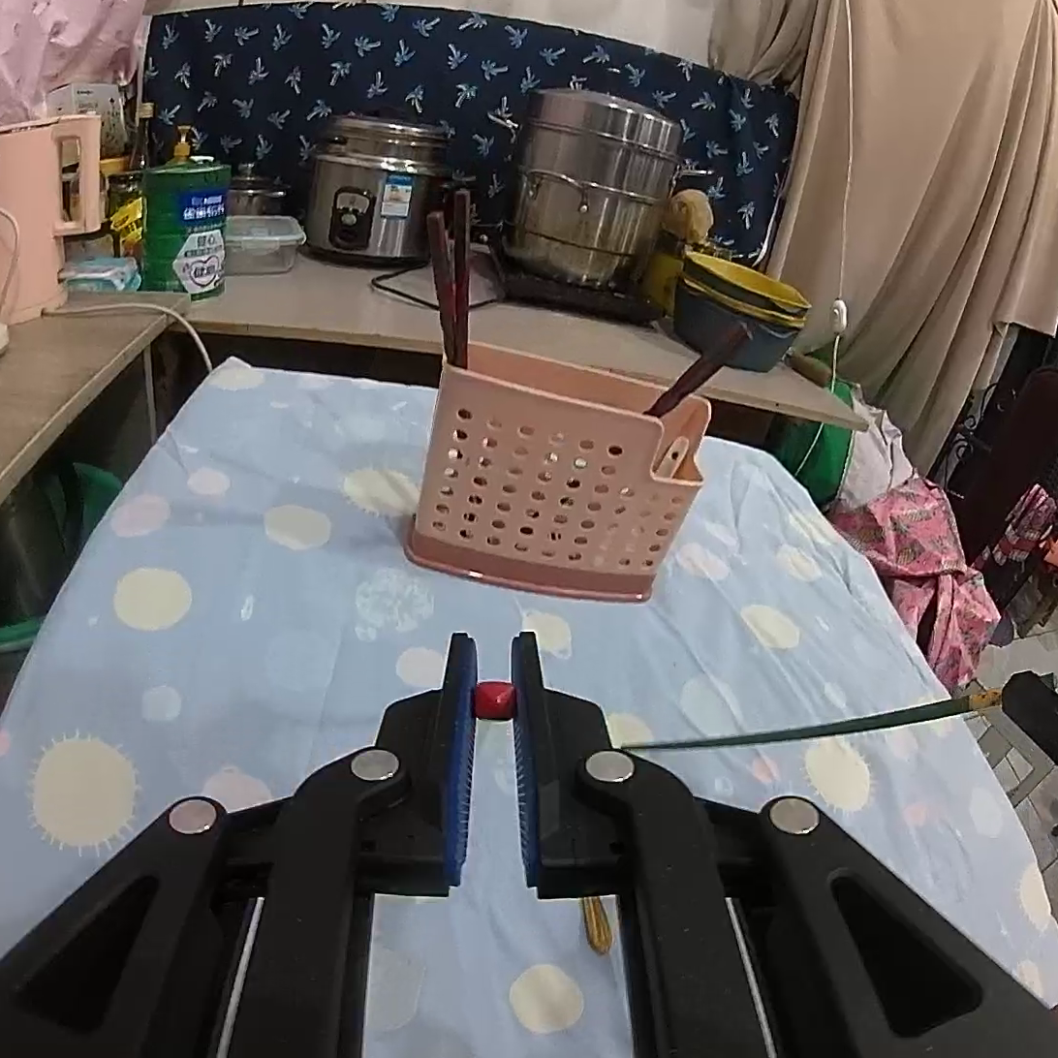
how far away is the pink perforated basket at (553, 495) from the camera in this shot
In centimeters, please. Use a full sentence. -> The z-distance from the camera to the pink perforated basket at (553, 495) is 37.8 centimeters.
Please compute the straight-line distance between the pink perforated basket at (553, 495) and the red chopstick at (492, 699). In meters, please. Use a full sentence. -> The Euclidean distance from the pink perforated basket at (553, 495) to the red chopstick at (492, 699) measures 0.266 meters.
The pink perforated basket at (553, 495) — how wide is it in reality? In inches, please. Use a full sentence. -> The breadth of the pink perforated basket at (553, 495) is about 7.0 inches.
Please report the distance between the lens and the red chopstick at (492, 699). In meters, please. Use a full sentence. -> Along the camera's viewing axis, the red chopstick at (492, 699) is 0.119 meters out.
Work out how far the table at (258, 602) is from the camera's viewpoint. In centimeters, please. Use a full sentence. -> In this image, the depth of the table at (258, 602) is roughly 34.8 centimeters.
